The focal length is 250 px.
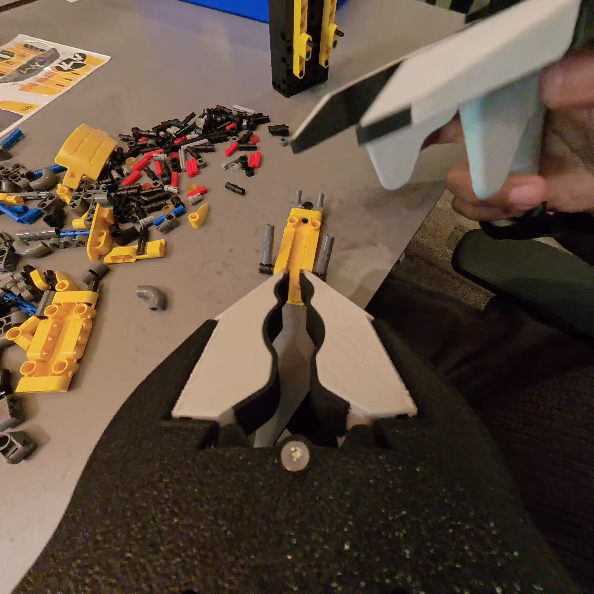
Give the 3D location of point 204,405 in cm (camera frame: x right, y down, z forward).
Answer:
(-2.4, 2.8, 6.5)

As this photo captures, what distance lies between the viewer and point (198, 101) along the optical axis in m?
0.246

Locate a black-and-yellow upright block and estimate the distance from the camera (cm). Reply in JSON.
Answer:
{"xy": [299, 48], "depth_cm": 21.7}

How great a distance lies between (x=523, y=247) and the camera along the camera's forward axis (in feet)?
0.929

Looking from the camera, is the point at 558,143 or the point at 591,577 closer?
the point at 591,577

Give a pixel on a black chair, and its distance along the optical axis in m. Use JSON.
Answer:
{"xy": [520, 276], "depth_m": 0.269}

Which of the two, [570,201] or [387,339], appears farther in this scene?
[570,201]

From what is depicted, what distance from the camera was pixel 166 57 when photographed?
281mm

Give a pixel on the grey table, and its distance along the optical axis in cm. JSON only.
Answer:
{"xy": [205, 96], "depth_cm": 25.0}

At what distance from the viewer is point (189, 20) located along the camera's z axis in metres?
0.320

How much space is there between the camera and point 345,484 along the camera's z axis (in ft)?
0.156

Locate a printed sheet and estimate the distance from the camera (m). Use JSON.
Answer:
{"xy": [41, 74], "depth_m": 0.261}

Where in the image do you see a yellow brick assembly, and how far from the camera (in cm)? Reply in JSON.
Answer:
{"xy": [300, 241], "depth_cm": 17.4}

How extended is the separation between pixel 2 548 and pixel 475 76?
249 millimetres

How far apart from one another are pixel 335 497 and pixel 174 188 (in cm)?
21.3

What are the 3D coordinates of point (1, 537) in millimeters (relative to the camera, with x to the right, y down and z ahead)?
(-128, 104, 108)

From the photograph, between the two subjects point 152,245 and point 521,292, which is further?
point 521,292

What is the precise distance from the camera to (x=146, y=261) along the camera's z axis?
0.552 feet

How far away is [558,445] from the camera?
14.0cm

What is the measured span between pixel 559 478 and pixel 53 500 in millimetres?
248

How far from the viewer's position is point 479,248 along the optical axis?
11.31 inches

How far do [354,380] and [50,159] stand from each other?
29.5 cm
